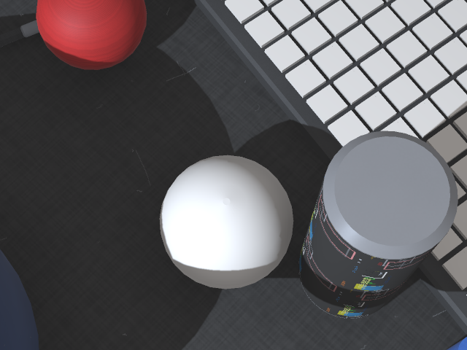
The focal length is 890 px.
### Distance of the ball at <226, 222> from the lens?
~410 millimetres.

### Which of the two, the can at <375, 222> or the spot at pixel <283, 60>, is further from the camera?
The spot at pixel <283, 60>.

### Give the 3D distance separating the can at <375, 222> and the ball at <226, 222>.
~91 millimetres.

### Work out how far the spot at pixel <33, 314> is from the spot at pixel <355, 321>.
~167 millimetres.

